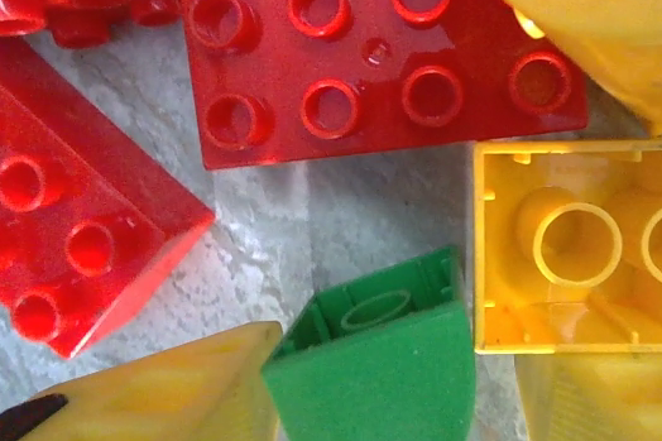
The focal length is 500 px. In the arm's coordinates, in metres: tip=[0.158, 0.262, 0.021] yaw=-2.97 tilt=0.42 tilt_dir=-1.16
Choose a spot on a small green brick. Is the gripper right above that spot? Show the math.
Small green brick: at (369, 358)
Spot straight below the gripper: (401, 342)
Error right in the picture ~ -0.003 m
Error up in the picture ~ 0.006 m (measured in the arm's xy plane; from this camera angle, the point appears below the landing spot)
Picture right, in the arm's axes = (cos(yaw), sin(yaw)) = (cos(-2.97), sin(-2.97)) = (-0.985, -0.171)
Picture up, in the arm's axes = (-sin(yaw), cos(yaw)) = (0.171, -0.985)
Move = error right * picture right + error up * picture up = -0.003 * (-0.985, -0.171) + 0.006 * (0.171, -0.985) = (0.004, -0.005) m
New position = tip + move = (0.158, 0.262) + (0.004, -0.005) = (0.162, 0.257) m
Length of the move = sqrt(0.004**2 + (-0.005)**2) = 0.006 m
Lined up (within 0.02 m)? 0.006 < 0.02, so yes
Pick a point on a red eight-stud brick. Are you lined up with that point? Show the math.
Red eight-stud brick: at (380, 73)
Spot straight below the gripper: (401, 342)
Error right in the picture ~ -0.001 m
Error up in the picture ~ 0.049 m
Picture right, in the arm's axes = (cos(yaw), sin(yaw)) = (cos(-2.97), sin(-2.97)) = (-0.985, -0.171)
Picture up, in the arm's axes = (-sin(yaw), cos(yaw)) = (0.171, -0.985)
Move = error right * picture right + error up * picture up = -0.001 * (-0.985, -0.171) + 0.049 * (0.171, -0.985) = (0.009, -0.048) m
New position = tip + move = (0.158, 0.262) + (0.009, -0.048) = (0.167, 0.214) m
Length of the move = sqrt(0.009**2 + (-0.048)**2) = 0.049 m
Lined up (within 0.02 m)? 0.049 >= 0.02, so no
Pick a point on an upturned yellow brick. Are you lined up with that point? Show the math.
Upturned yellow brick: at (634, 243)
Spot straight below the gripper: (401, 342)
Error right in the picture ~ 0.039 m
Error up in the picture ~ 0.021 m
Picture right, in the arm's axes = (cos(yaw), sin(yaw)) = (cos(-2.97), sin(-2.97)) = (-0.985, -0.171)
Picture up, in the arm's axes = (-sin(yaw), cos(yaw)) = (0.171, -0.985)
Move = error right * picture right + error up * picture up = 0.039 * (-0.985, -0.171) + 0.021 * (0.171, -0.985) = (-0.035, -0.027) m
New position = tip + move = (0.158, 0.262) + (-0.035, -0.027) = (0.123, 0.235) m
Length of the move = sqrt((-0.035)**2 + (-0.027)**2) = 0.044 m
Lined up (within 0.02 m)? 0.044 >= 0.02, so no
